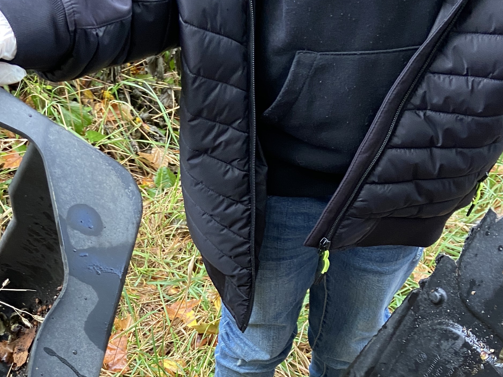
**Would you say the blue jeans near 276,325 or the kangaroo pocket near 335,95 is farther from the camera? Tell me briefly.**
the blue jeans

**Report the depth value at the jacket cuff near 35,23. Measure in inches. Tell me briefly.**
Roughly 35.7 inches.

